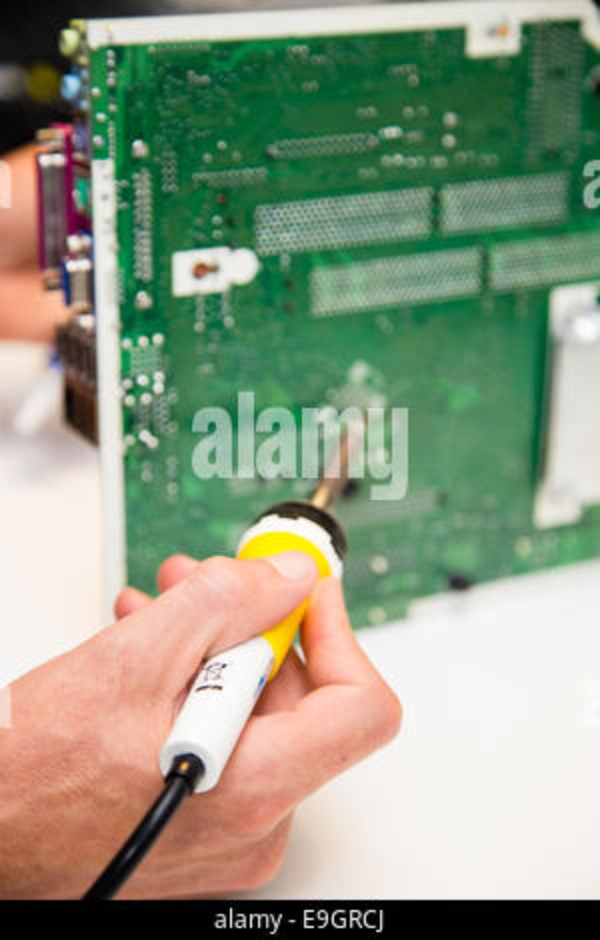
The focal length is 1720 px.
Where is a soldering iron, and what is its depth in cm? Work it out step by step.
Position in the image: (235, 669)
Edge pixels: (111, 897), (351, 445)
Size in the image = √((351 − 111)² + (897 − 445)²) = 512 px
True size ≈ 17.0 cm
Distance from the camera = focal length × true size ÷ size in the image = 1720 × 17.0 ÷ 512 = 57.1 cm
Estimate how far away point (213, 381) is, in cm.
73.1
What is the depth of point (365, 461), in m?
0.784
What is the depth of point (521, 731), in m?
0.720
